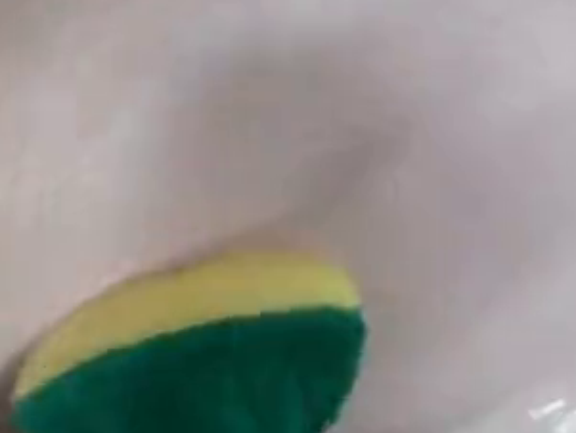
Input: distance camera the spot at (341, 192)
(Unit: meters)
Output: 0.151 m
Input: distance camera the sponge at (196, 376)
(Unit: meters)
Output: 0.137 m
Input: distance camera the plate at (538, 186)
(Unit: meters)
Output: 0.156 m
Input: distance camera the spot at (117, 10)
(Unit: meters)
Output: 0.132 m
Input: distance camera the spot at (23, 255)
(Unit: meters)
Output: 0.145 m
